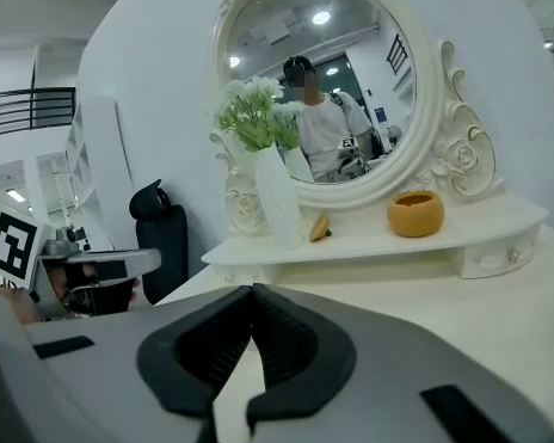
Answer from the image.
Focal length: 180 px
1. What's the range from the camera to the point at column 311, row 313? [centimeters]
About 8.1 cm
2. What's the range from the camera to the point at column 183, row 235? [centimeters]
About 65.0 cm
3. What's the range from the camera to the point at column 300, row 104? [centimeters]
About 40.2 cm
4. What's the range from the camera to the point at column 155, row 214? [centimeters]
About 71.6 cm
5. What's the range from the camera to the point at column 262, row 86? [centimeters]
About 28.2 cm
